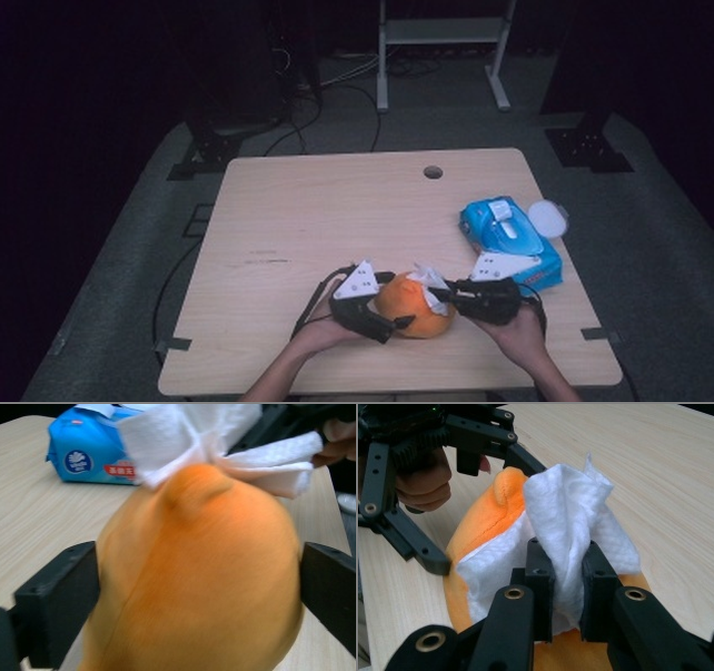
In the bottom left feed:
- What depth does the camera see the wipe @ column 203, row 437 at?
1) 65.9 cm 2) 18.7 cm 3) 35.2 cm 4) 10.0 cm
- 4
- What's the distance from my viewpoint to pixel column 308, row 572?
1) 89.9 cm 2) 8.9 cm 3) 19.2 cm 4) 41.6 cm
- 2
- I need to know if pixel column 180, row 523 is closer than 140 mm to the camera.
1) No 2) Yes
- 2
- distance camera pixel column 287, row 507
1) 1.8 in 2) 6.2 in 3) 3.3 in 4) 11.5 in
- 4
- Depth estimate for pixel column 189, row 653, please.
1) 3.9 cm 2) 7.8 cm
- 2
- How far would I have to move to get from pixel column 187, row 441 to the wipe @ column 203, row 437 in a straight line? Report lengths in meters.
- 0.007 m
